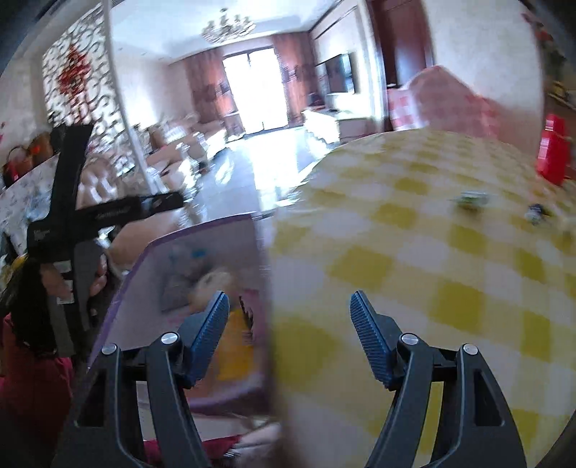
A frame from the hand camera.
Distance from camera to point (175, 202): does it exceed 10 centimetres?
yep
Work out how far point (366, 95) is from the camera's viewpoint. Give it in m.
approximately 2.486 metres
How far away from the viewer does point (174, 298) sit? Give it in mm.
approximately 376 millimetres
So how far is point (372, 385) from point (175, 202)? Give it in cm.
approximately 23.6 centimetres
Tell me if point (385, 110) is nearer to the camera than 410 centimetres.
yep
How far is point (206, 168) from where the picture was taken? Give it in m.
approximately 3.212 metres
